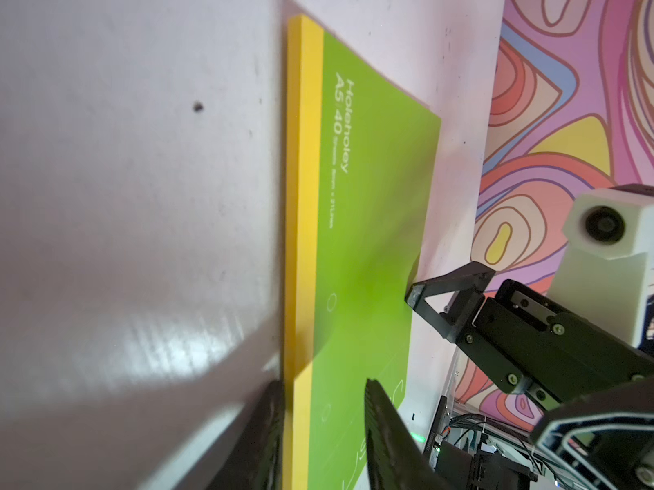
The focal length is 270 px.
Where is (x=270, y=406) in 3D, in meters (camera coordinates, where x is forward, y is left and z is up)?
(0.079, 0.016, -0.044)

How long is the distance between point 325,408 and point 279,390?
41 mm

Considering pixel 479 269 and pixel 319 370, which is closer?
pixel 319 370

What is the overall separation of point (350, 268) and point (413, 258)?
0.10 meters

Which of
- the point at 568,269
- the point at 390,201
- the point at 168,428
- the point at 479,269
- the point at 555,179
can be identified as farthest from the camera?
the point at 555,179

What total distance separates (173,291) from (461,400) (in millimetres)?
915

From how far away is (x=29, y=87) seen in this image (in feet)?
0.12

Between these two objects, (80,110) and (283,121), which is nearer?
(80,110)

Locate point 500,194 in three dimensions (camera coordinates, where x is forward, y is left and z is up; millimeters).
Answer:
(550, -343, 95)

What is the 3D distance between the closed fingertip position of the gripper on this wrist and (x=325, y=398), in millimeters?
26

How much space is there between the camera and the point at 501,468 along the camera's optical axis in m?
0.42

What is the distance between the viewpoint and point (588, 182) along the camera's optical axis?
1.552ft

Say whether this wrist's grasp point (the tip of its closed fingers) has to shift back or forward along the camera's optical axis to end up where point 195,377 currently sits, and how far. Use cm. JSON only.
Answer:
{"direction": "back", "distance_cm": 3.0}

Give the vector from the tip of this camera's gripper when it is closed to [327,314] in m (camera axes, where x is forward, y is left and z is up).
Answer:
(0.012, -0.002, 0.024)

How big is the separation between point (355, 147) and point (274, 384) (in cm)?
8.3

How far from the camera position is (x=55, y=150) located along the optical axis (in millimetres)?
39

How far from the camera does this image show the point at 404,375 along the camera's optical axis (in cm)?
24.1

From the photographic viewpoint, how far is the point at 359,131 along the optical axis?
0.10m

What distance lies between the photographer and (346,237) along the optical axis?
10.9cm

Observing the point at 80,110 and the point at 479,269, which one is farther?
the point at 479,269

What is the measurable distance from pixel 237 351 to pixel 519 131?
60.4cm

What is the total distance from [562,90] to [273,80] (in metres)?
0.58

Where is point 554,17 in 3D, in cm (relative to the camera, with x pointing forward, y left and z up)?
(42.4, -34.9, 32.8)

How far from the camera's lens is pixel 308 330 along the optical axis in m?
0.10

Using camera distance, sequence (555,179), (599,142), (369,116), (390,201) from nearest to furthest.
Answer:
(369,116) → (390,201) → (599,142) → (555,179)

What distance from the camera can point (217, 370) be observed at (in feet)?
0.23

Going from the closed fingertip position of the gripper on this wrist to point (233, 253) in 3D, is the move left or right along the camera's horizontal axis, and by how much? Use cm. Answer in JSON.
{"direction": "left", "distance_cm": 2.2}
